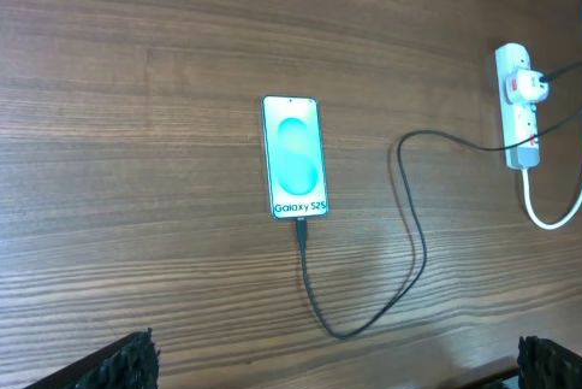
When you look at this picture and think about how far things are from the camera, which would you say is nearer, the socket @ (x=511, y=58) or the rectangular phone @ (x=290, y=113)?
the rectangular phone
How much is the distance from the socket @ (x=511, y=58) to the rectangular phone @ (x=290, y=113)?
That's roughly 40.2 cm.
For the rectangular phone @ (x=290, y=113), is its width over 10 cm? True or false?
false
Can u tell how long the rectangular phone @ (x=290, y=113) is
I'd say 14.4 cm.
